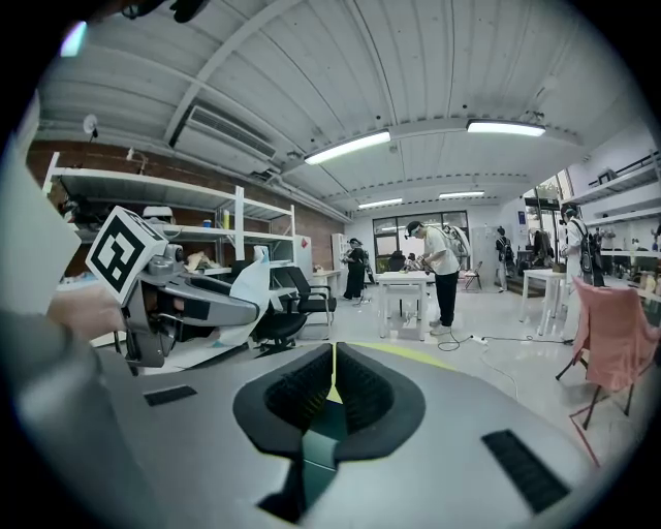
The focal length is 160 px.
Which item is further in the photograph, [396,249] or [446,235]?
[396,249]

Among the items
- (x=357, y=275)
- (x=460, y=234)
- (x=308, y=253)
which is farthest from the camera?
(x=357, y=275)

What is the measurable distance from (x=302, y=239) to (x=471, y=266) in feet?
17.835

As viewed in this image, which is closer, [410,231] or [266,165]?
[410,231]

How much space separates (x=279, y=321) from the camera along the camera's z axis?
157.1cm

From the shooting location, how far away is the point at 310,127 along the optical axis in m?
1.867

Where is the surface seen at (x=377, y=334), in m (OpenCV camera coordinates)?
(0.632, 0.971, 2.126)

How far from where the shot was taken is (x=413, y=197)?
4.560 meters

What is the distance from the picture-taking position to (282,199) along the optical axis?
11.188 ft

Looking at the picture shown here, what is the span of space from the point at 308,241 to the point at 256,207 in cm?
125.4

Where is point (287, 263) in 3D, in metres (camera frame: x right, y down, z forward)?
(-0.776, -0.053, 2.575)

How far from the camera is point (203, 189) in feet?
4.439

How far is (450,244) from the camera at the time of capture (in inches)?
65.92

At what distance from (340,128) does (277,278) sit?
287.4 cm

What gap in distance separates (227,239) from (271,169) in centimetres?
151.5

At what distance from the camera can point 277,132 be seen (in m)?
1.638

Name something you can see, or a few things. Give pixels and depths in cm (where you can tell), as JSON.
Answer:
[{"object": "green box wall", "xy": [321, 455]}, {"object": "white table", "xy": [408, 279], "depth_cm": 176.6}]

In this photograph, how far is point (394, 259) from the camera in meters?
4.740
